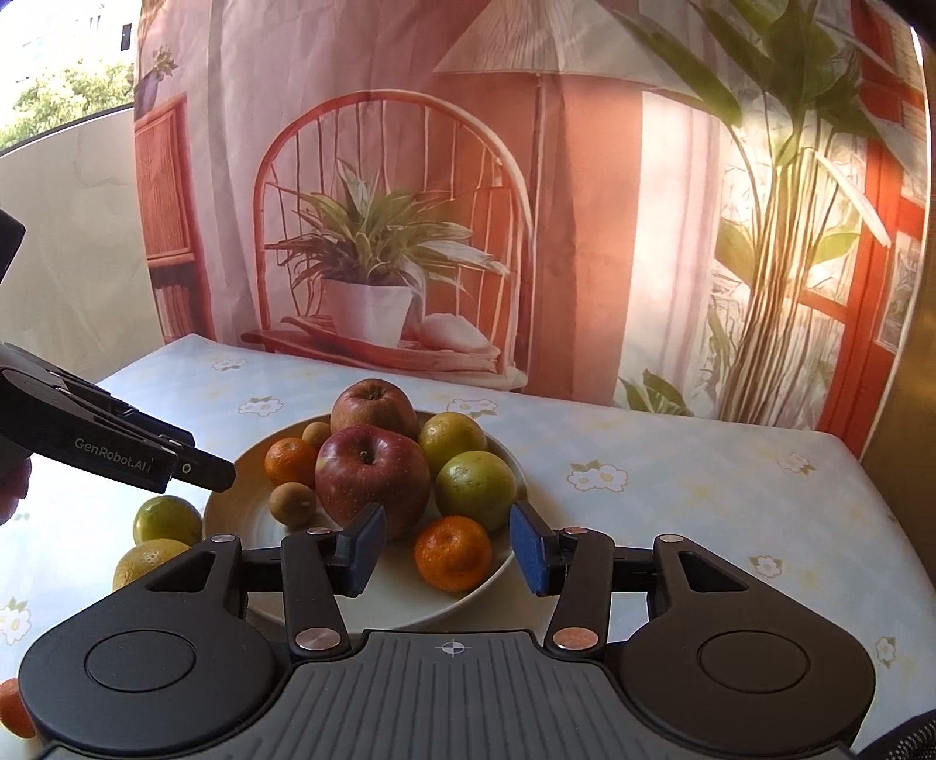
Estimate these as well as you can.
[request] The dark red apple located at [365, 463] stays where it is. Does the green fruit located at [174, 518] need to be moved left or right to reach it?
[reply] right
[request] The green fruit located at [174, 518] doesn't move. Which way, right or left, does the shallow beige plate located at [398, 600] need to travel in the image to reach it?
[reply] left
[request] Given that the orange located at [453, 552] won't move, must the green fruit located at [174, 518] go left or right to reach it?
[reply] right
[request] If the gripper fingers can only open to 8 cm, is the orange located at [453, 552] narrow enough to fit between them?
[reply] yep
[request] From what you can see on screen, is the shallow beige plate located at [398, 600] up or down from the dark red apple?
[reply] down
